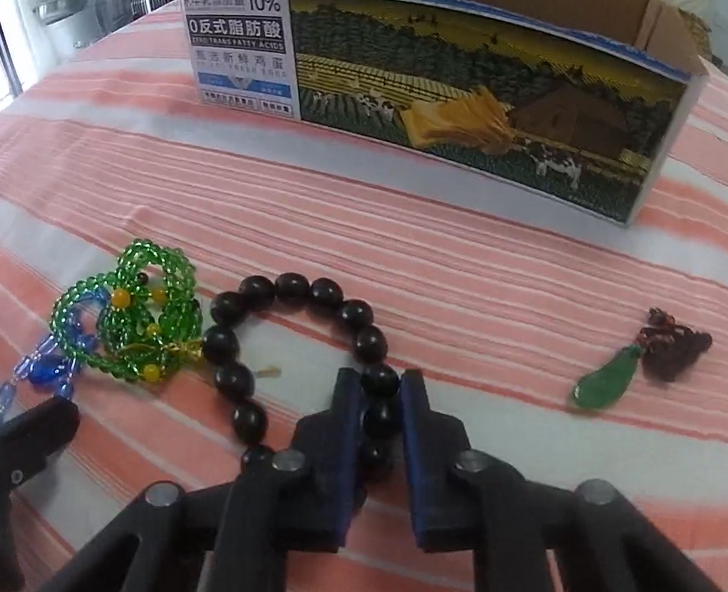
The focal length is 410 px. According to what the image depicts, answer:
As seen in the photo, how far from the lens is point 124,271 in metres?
0.147

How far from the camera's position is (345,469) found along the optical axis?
0.082 m

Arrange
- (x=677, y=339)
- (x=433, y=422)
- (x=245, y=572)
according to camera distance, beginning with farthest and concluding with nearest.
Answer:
(x=677, y=339), (x=433, y=422), (x=245, y=572)

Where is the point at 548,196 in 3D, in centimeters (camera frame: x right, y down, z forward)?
(9.1, -4.8, 18.4)

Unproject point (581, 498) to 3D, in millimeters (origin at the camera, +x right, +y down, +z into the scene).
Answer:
(42, 40, 65)

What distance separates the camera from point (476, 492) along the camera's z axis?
7.1 centimetres

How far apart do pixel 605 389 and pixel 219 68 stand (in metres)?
0.260

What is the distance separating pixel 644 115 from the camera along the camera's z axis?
12.9 cm

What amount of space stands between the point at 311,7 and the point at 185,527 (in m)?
0.203

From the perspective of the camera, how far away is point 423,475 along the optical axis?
7.9 centimetres

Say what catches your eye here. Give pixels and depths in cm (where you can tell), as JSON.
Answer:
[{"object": "dark bead bracelet", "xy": [292, 291]}, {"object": "dark red knot", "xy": [674, 350], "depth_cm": 12.6}, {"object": "open cardboard box", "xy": [453, 76], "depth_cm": 16.0}]

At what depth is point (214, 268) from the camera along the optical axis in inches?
6.27

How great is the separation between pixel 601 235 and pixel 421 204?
0.088m

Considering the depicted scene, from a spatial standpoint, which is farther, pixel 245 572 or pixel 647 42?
pixel 647 42

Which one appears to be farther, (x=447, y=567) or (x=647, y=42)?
(x=647, y=42)

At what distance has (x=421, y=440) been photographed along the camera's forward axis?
0.090 meters

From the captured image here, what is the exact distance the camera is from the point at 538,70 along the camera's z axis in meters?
0.139

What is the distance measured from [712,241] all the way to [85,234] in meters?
0.334
